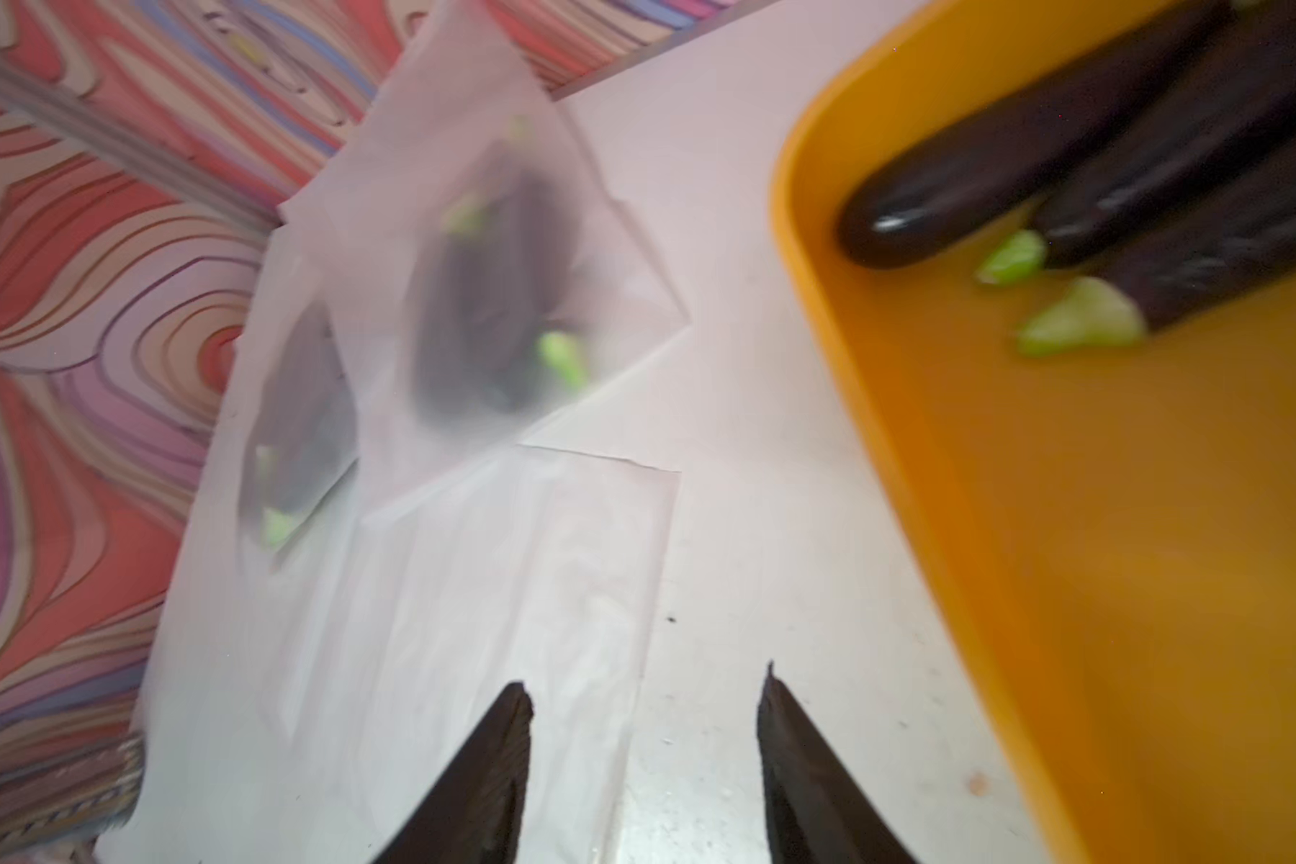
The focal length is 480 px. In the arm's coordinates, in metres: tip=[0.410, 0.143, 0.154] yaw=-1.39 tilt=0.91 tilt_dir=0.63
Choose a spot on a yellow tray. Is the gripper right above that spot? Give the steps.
Yellow tray: pixel (1128, 496)
Going straight down, the gripper lands at: (807, 655)
Offset right in the image: about 0.116 m
Offset up in the image: about 0.052 m
Image right, in the arm's axes = (cos(yaw), sin(yaw)) = (cos(-1.39), sin(-1.39)) = (0.180, -0.984)
Image up, in the arm's axes = (-sin(yaw), cos(yaw)) = (0.984, 0.180)
Move = offset right * image right + offset up * image up = 0.116 * (0.180, -0.984) + 0.052 * (0.984, 0.180) = (0.072, -0.105) m
Target = tip + move = (0.410, 0.143) + (0.072, -0.105) = (0.482, 0.038) m
Length of the move = sqrt(0.072^2 + (-0.105)^2) = 0.127 m
Lined up (within 0.02 m)? 0.127 >= 0.02, so no
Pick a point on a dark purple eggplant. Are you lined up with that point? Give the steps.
Dark purple eggplant: pixel (970, 172)
Going straight down, the gripper lands at: (807, 655)
Offset right in the image: about 0.089 m
Offset up in the image: about 0.171 m
Image right, in the arm's axes = (cos(yaw), sin(yaw)) = (cos(-1.39), sin(-1.39)) = (0.180, -0.984)
Image up, in the arm's axes = (-sin(yaw), cos(yaw)) = (0.984, 0.180)
Move = offset right * image right + offset up * image up = 0.089 * (0.180, -0.984) + 0.171 * (0.984, 0.180) = (0.184, -0.057) m
Target = tip + move = (0.410, 0.143) + (0.184, -0.057) = (0.594, 0.086) m
Length of the move = sqrt(0.184^2 + (-0.057)^2) = 0.193 m
Lined up (within 0.02 m)? 0.193 >= 0.02, so no
